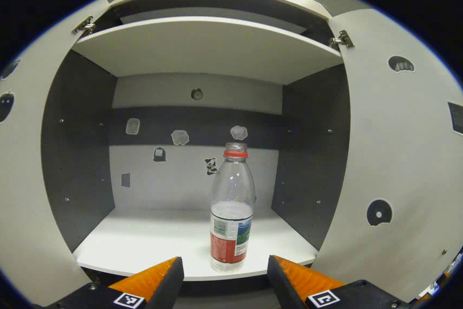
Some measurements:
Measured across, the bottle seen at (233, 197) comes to 5.4cm.
